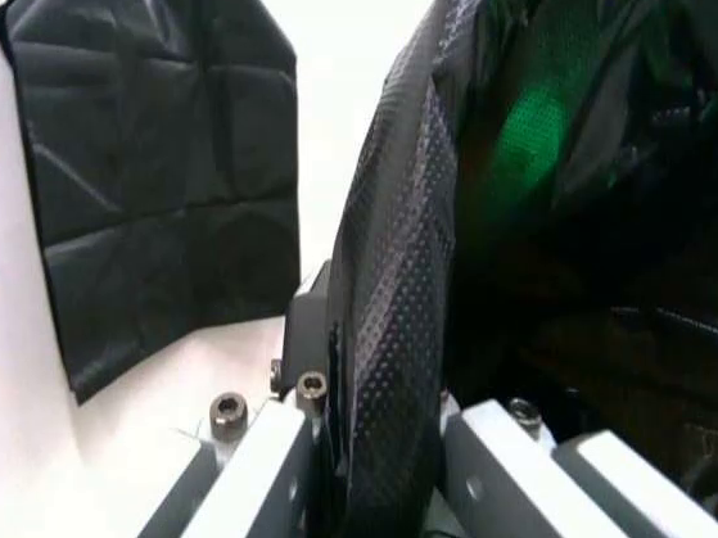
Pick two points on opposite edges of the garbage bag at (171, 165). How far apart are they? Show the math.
Physical span ≈ 28.6 cm
Edge pixels: (33, 194), (296, 139)
Span in the image = √((296 - 33)² + (194 - 139)²) = 269 px
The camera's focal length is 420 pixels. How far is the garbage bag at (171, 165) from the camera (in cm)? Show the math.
Depth = focal length × physical span / span in the image = 420 × 28.6 / 269 = 44.7 cm
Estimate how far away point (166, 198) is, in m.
0.433
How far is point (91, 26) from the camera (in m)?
0.359
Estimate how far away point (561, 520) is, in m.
0.062
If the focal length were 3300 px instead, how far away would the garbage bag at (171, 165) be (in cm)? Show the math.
Depth = focal length × physical span / span in the image = 3300 × 28.6 / 269 = 350.9 cm
